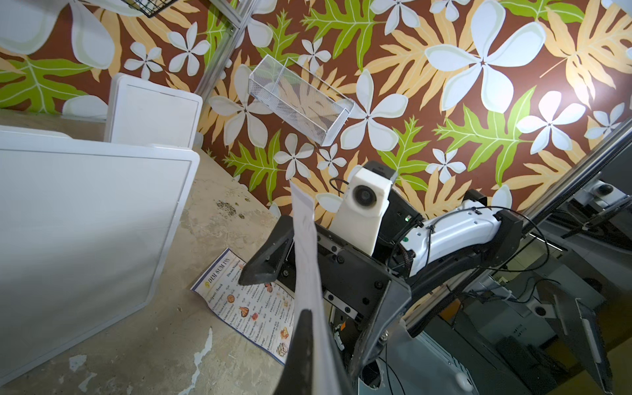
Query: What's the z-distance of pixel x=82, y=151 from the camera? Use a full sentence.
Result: Seen from the camera, pixel x=82, y=151 lies at a depth of 0.162 metres.
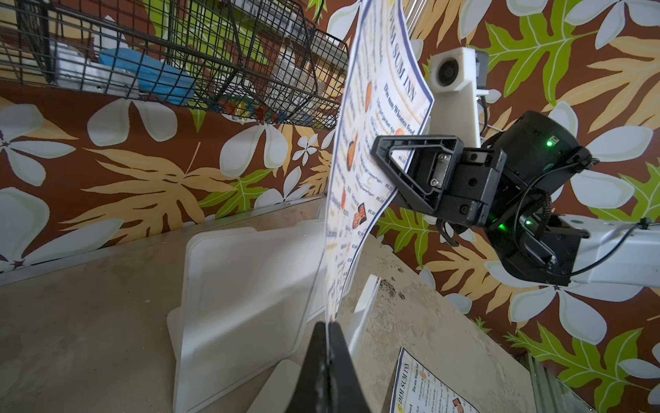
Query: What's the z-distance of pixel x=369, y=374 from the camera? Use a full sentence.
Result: Seen from the camera, pixel x=369, y=374 lies at a depth of 0.391 metres.
